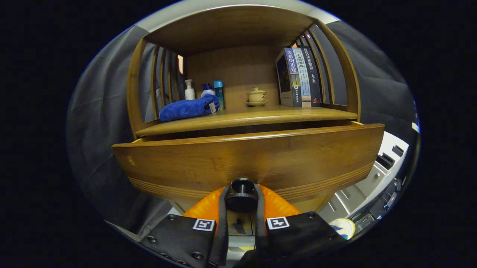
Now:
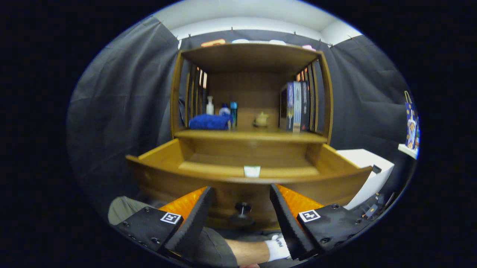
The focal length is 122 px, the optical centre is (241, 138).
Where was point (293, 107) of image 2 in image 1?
[298, 76]
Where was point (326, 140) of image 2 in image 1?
[354, 115]
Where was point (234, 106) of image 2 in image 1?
[218, 85]
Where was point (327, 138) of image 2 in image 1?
[356, 112]
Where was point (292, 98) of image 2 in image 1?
[294, 64]
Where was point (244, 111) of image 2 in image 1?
[233, 91]
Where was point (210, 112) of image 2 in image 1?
[190, 98]
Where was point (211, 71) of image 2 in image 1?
[187, 53]
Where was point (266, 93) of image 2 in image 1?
[257, 67]
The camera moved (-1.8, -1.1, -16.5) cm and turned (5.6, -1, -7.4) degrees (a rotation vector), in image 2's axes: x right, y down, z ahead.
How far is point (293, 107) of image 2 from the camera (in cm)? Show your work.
In image 1: (298, 76)
Lens distortion: too large to triangulate
Depth by eye: about 49.4 cm
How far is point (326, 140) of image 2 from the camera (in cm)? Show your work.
In image 1: (354, 115)
Lens distortion: too large to triangulate
Depth by eye: about 34.8 cm
